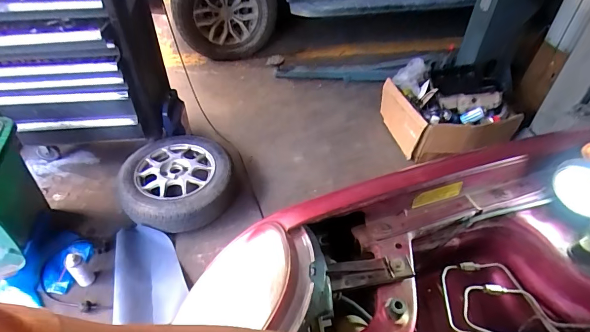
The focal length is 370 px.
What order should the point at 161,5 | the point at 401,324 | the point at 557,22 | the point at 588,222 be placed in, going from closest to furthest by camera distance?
the point at 401,324 → the point at 588,222 → the point at 557,22 → the point at 161,5

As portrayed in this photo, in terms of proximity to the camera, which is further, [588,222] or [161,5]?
[161,5]

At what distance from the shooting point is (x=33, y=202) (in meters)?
1.490

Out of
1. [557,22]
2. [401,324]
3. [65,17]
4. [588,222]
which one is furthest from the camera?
[557,22]

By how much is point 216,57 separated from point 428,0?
60.72 inches

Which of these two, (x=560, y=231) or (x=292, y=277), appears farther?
(x=560, y=231)

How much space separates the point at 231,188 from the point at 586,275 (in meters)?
1.414

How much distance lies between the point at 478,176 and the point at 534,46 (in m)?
2.195

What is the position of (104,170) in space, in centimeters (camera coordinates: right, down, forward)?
(-96.1, 2.6, 181.8)

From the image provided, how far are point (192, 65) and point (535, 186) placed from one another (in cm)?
253.9

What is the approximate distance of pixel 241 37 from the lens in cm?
264.5

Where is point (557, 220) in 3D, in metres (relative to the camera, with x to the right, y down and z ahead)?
(0.386, 0.080, 0.544)

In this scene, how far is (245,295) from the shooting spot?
530 mm

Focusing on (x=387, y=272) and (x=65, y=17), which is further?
(x=65, y=17)

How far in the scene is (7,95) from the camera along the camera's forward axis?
1.518m

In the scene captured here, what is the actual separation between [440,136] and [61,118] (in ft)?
5.800

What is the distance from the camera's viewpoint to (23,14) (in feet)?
4.554

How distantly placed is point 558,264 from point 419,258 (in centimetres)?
18.3

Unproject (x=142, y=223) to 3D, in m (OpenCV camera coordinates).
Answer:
(-0.669, 0.251, 1.578)

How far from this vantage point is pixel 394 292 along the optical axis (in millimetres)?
461

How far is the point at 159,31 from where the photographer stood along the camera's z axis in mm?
2464

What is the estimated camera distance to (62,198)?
5.648 feet

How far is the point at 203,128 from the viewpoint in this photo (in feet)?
7.458
